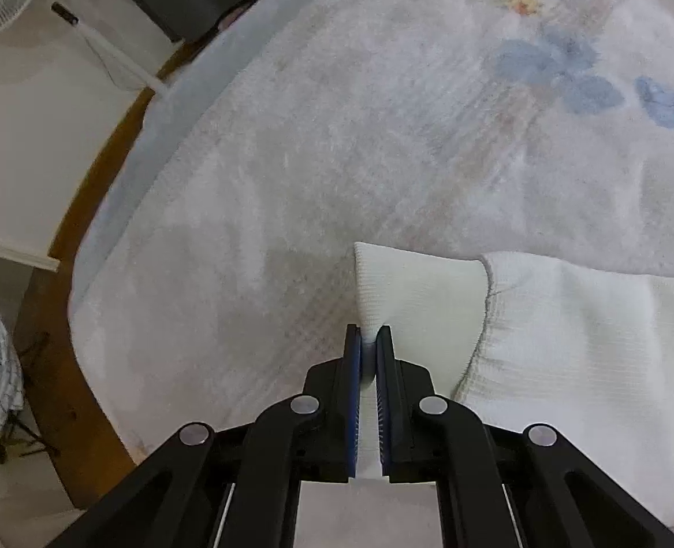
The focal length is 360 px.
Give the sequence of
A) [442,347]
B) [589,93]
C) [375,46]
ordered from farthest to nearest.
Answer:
[375,46], [589,93], [442,347]

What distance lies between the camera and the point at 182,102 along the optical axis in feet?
1.083

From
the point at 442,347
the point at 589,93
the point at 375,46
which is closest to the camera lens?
the point at 442,347

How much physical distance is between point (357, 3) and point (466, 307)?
1.009 feet

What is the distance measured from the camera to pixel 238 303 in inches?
10.89

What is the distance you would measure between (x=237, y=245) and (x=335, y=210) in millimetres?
87

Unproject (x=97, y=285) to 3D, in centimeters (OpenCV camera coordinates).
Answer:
(-27.7, 1.9, 34.1)

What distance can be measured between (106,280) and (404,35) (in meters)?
0.391

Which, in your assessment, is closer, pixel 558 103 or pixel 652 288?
pixel 652 288

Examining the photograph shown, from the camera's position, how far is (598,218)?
0.652 feet

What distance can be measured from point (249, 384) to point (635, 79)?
422 mm

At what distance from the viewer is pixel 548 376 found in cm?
16.8

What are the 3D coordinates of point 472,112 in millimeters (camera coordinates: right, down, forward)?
(102, -122, 235)

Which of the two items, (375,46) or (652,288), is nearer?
(652,288)

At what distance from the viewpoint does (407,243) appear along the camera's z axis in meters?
0.241

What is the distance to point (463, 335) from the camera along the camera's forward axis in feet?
0.553

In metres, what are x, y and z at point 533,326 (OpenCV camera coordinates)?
(0.107, 0.031, 0.171)

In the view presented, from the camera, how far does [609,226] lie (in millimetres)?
195

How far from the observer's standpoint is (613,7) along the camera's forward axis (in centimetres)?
19.5

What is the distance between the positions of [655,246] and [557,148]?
0.108 metres

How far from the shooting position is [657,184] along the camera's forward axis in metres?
0.182

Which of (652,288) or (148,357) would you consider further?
(148,357)

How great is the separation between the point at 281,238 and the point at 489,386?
181mm
